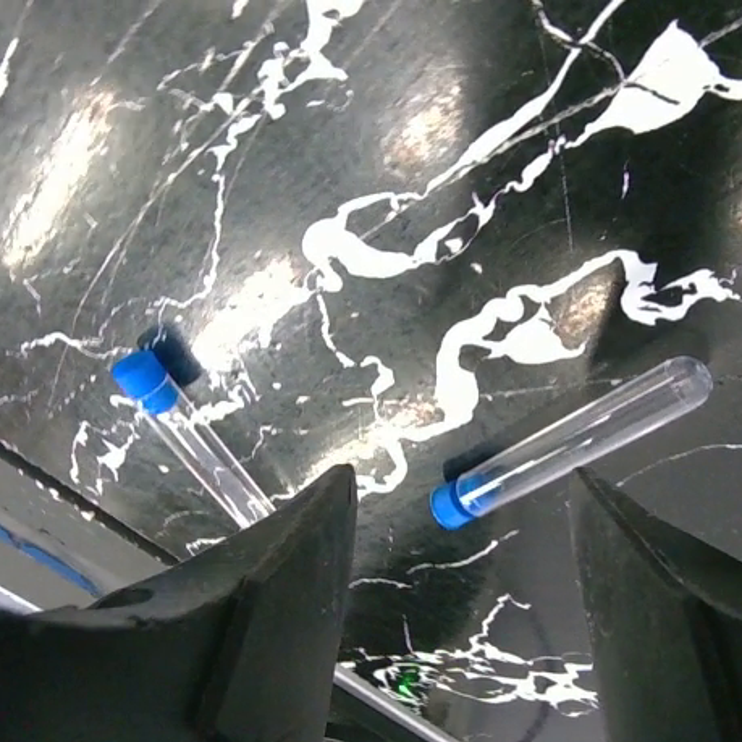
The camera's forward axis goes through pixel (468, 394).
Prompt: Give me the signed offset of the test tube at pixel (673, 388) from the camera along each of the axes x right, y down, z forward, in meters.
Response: (0.049, -0.001, 0.150)

